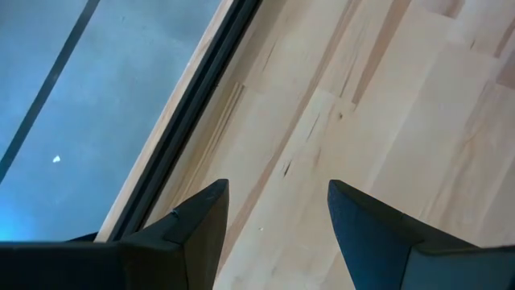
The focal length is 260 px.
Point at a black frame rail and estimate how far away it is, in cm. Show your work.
Location: (185, 113)
Endpoints: (173, 114), (194, 126)
Size in the image = sqrt((194 - 173)^2 + (126 - 114)^2) = 24 px
Actual size ≈ 2.5 cm
Depth = focal length * actual size / size in the image = 260 * 2.5 / 24 = 27.1 cm
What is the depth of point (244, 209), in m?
0.259
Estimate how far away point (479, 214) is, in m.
0.218
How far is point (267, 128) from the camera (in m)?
0.265
